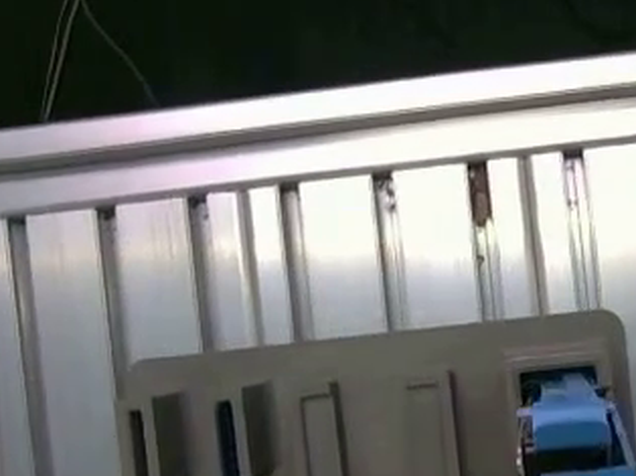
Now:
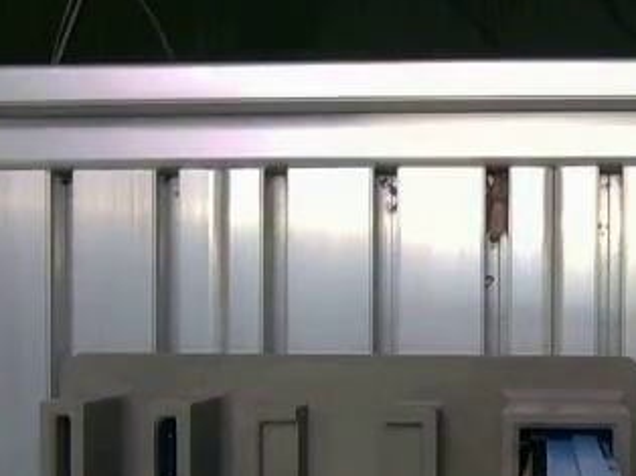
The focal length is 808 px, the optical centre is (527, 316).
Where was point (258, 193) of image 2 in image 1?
[275, 208]
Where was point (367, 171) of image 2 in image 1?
[366, 178]
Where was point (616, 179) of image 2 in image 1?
[578, 161]
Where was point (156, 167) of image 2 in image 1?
[186, 195]
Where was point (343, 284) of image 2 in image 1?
[357, 277]
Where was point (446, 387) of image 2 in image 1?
[454, 352]
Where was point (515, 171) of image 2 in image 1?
[492, 163]
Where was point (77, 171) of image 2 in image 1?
[119, 206]
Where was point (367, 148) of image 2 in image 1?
[364, 159]
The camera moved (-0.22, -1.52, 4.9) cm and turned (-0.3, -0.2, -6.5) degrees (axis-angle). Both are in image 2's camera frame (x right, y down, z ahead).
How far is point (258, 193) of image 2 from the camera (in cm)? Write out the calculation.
Same point in image 1: (275, 208)
Lens distortion: small
Corrected for the turn = (275, 208) rotated by (0.3, 0.2, 6.5) degrees = (292, 176)
Parallax in x = 292 - 258 = 34 px
Pixels from centre = 292 - 527 = -235 px
Depth = (focal length * move right - pixels from centre * move ahead) / parallax = (808 * (-0.22) - (-235) * 4.9) / 34 = (-177.76 - (-1151.5)) / 34 = 973.74 / 34 = 28.6 cm
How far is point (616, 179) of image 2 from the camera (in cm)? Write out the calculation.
Same point in image 1: (578, 161)
Lens distortion: small
Corrected for the turn = (578, 161) rotated by (0.3, 0.2, 6.5) degrees = (598, 164)
Parallax in x = 598 - 616 = -18 px
Pixels from centre = 598 - 527 = 71 px
Depth = (focal length * move right - pixels from centre * move ahead) / parallax = (808 * (-0.22) - 71 * 4.9) / (-18) = (-177.76 - 347.9) / (-18) = -525.66 / (-18) = 29.2 cm
